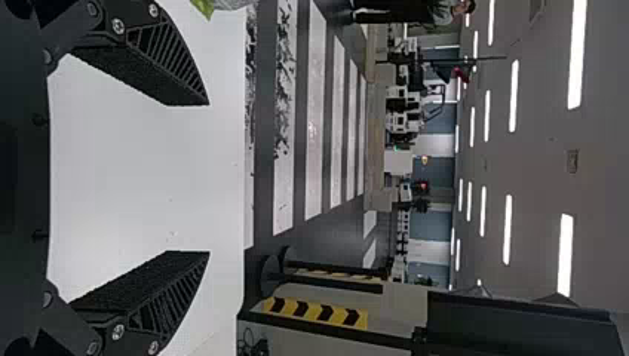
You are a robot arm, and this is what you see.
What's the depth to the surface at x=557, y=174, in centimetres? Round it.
385
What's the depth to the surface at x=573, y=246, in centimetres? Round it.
337
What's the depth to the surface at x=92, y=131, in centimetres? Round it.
37
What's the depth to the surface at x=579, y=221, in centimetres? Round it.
328
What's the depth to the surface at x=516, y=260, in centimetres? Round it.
524
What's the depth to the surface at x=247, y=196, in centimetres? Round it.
218
